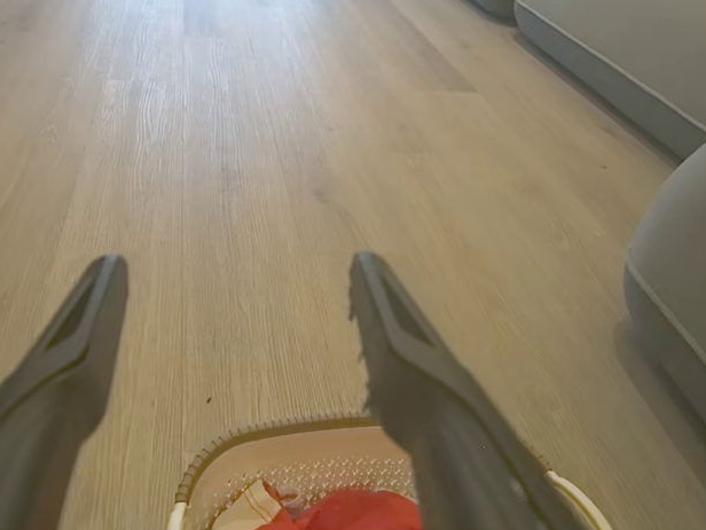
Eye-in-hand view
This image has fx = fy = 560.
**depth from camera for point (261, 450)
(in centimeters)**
47.3 cm

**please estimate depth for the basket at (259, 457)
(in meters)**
0.475 m

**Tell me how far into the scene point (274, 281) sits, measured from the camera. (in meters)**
0.809 m

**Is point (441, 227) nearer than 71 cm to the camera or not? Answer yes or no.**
No

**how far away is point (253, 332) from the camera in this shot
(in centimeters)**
73.5 cm

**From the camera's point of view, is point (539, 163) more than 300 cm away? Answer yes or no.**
No

